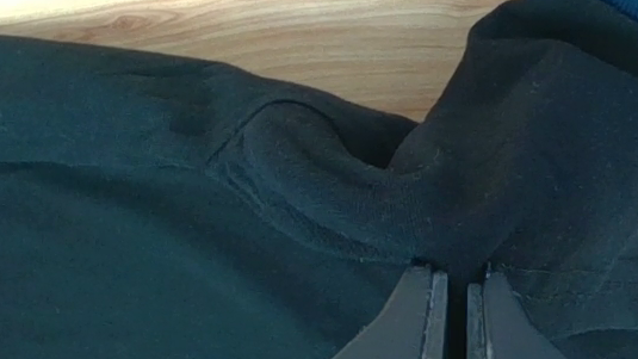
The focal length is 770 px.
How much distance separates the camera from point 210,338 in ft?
1.098

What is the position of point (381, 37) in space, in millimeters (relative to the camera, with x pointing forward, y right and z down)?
(303, 25, -56)

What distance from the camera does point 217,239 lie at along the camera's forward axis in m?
0.328

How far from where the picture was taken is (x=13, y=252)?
0.355 meters

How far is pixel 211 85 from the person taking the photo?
0.998 ft

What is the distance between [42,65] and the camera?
1.051 ft

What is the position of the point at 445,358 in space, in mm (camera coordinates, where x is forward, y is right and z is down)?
(101, 17, 24)

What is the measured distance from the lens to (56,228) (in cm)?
34.6

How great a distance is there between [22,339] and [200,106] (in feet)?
0.461

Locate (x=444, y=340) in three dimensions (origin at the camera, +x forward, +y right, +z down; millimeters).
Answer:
(102, 17, 22)

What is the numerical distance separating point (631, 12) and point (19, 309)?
0.927 feet

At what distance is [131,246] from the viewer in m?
0.337

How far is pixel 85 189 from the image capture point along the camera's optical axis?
13.40 inches

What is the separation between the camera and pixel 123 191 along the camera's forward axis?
1.105 feet
